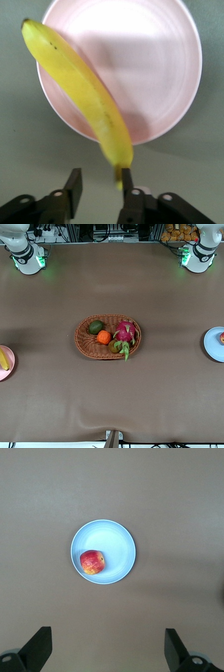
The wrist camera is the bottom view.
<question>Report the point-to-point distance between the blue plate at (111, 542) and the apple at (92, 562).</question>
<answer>about 0.099 m</answer>
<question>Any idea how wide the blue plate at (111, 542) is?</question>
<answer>about 0.202 m</answer>
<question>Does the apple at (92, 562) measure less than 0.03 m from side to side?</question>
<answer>no</answer>
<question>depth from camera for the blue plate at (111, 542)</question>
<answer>about 0.602 m</answer>
